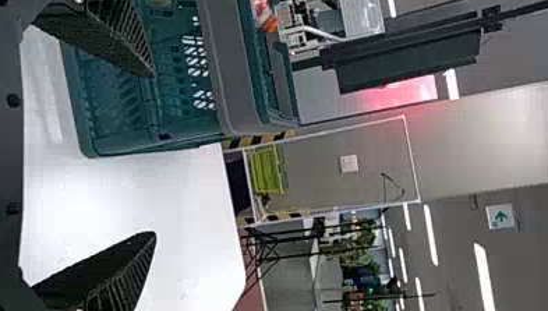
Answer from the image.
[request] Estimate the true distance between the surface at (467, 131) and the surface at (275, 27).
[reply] 2.04 m.
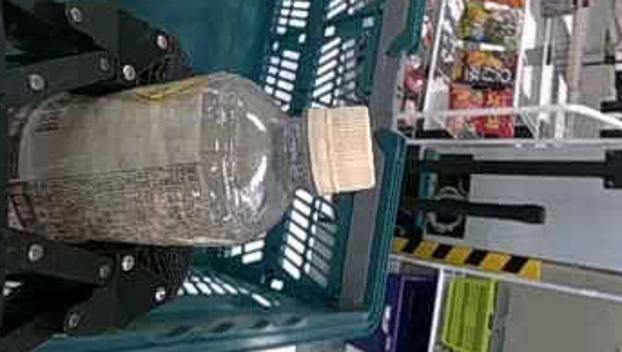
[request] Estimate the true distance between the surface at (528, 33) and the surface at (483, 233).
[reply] 1.16 m.
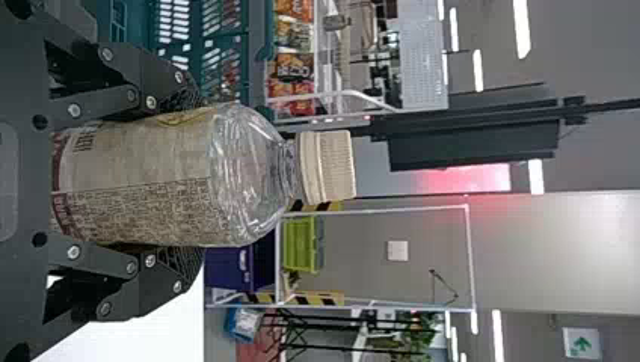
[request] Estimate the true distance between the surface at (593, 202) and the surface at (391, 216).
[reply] 1.17 m.
